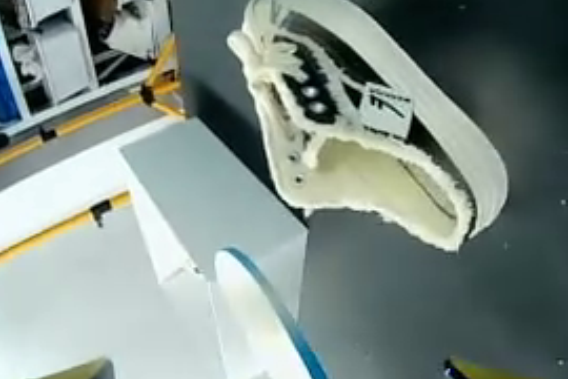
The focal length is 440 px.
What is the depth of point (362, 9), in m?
0.308
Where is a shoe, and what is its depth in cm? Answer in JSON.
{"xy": [364, 133], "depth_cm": 25.7}
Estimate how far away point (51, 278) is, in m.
1.936
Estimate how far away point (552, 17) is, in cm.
19.1
